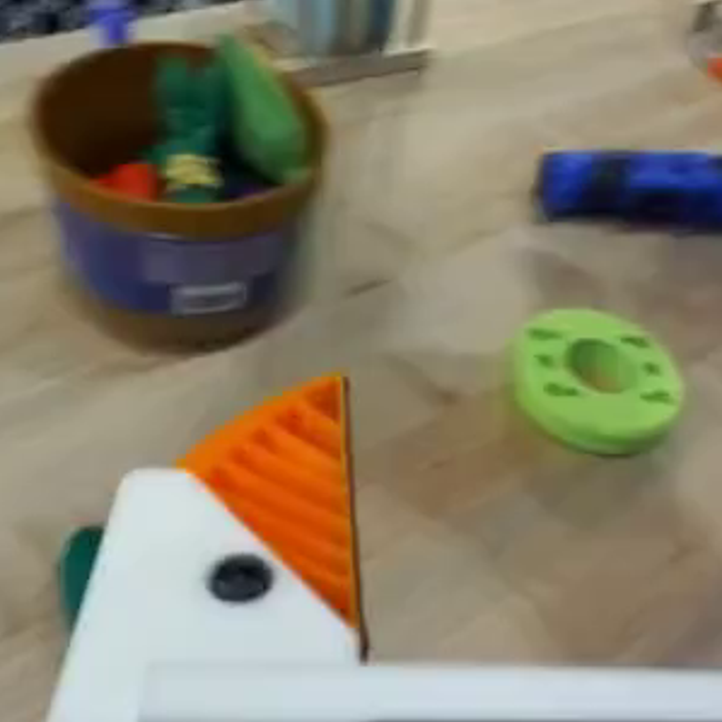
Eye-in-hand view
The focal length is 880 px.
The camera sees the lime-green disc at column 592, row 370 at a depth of 47.0 cm.
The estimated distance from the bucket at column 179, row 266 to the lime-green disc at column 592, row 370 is 22.5 cm.
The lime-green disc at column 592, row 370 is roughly 9.0 cm across.
